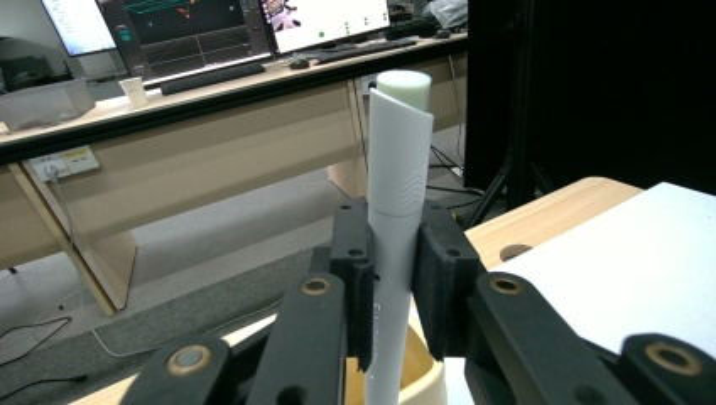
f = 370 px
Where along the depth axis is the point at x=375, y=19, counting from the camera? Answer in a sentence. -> The point at x=375, y=19 is at a depth of 1873 millimetres.
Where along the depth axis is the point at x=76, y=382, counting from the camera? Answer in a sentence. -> The point at x=76, y=382 is at a depth of 1235 millimetres.
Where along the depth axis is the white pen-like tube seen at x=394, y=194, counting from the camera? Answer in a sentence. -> The white pen-like tube seen at x=394, y=194 is at a depth of 83 millimetres.
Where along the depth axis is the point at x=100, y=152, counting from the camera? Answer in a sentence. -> The point at x=100, y=152 is at a depth of 1270 millimetres.
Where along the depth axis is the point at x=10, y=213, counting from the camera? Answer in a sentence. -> The point at x=10, y=213 is at a depth of 1229 millimetres.
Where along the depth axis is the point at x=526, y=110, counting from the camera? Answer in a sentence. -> The point at x=526, y=110 is at a depth of 1274 millimetres.
